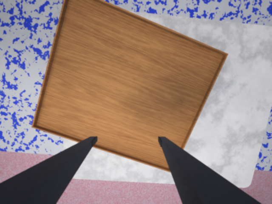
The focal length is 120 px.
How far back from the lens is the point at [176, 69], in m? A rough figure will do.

0.24

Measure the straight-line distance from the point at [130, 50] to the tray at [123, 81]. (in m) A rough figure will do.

0.06

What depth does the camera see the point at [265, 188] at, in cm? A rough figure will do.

107

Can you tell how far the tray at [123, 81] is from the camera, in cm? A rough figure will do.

24

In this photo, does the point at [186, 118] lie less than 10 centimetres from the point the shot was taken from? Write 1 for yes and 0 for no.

0

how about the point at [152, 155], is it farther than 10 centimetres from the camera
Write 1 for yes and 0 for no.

1

